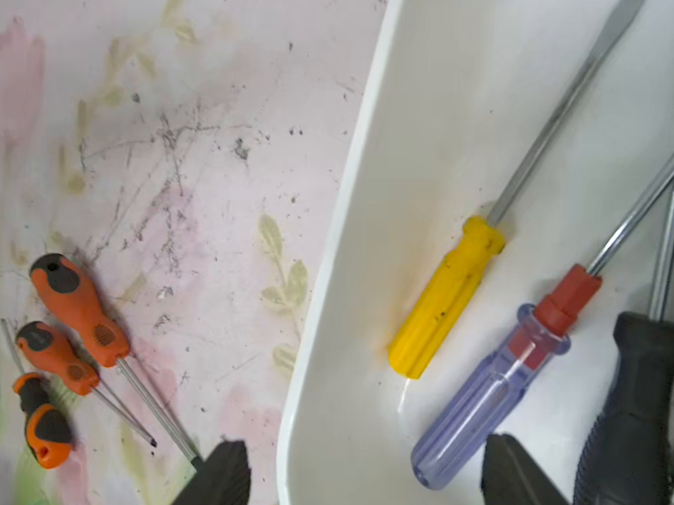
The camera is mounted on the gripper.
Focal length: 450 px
The arm brings its fingertips to the white storage box @ (358, 163) by translating the gripper 2 millimetres to the left, 35 millimetres up and 72 millimetres forward.
